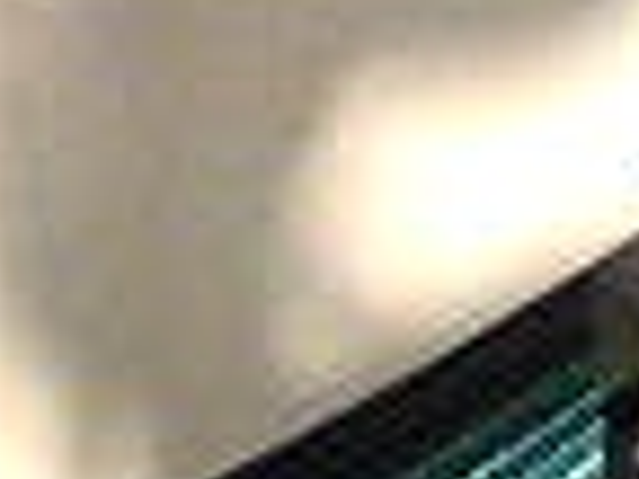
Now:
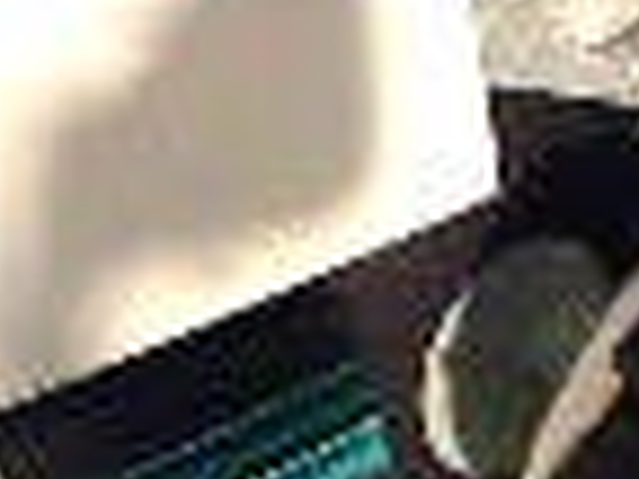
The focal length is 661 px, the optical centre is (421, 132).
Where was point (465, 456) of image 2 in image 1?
hidden
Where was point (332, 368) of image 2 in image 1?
[561, 366]
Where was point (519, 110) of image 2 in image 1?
hidden
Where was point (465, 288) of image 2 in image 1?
hidden
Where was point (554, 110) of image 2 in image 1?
out of view
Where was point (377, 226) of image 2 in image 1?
out of view
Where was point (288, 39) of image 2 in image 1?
out of view
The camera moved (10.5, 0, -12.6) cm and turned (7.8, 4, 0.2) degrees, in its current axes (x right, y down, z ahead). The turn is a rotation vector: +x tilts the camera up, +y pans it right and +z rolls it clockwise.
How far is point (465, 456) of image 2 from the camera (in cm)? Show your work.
Same point in image 1: hidden, so can't triangulate
Estimated depth ≈ 150.9 cm
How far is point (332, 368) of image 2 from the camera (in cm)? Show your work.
Same point in image 1: (561, 366)
Lens distortion: too large to triangulate
Estimated depth ≈ 41.8 cm
